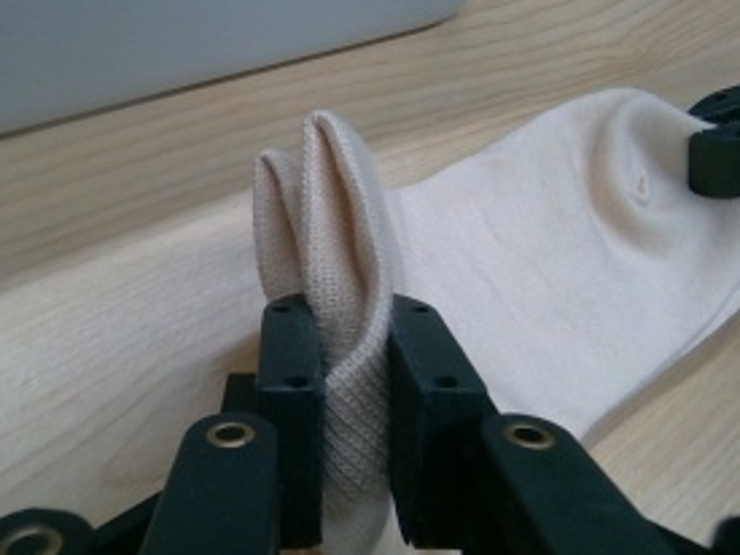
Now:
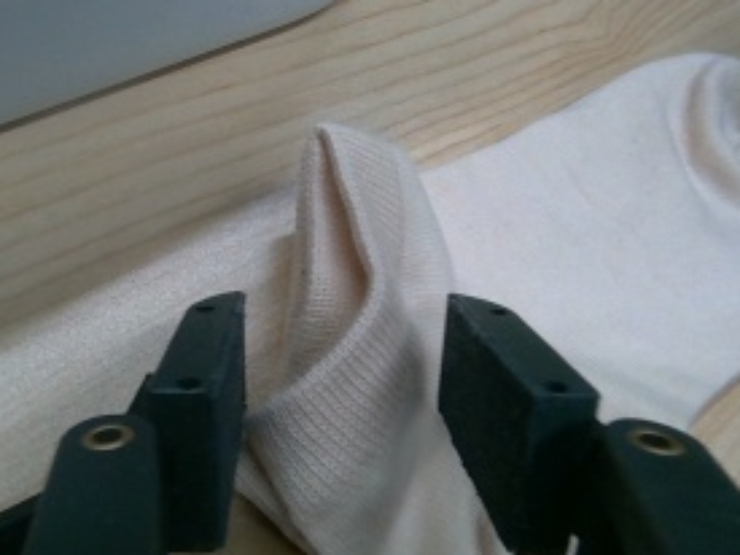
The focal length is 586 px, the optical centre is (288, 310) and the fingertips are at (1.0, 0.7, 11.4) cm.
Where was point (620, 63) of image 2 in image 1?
[642, 75]
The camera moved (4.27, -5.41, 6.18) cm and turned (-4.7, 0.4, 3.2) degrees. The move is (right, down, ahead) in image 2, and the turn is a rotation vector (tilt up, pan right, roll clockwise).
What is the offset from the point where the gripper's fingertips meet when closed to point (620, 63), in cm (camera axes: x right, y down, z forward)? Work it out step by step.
Match in image 1: (642, 75)
Lens distortion: small
Without the rotation = (642, 75) rotated by (4.7, -0.4, -3.2) degrees = (635, -2)
Disparity in y = -2 - 63 = -65 px
Pixels from centre = -2 - 310 = -312 px
Depth = (focal length * move down - pixels from centre * move ahead) / disparity = (586 * (-5.41) - (-312) * 6.18) / (-65) = (-3170.26 - (-1928.16)) / (-65) = -1242.1 / (-65) = 19.1 cm
Right of the camera = (x - centre x) * depth / focal length = (620 - 288) * 19.1 / 586 = 10.8 cm
Down from the camera = (y - centre y) * depth / focal length = (63 - 310) * 19.1 / 586 = -8.1 cm
From the fingertips = (right, down, depth) - fingertips = (10.8, -8.1, 19.1) - (1.0, 0.7, 11.4) = (9.8, -8.8, 7.7) cm
Between the fingers? no
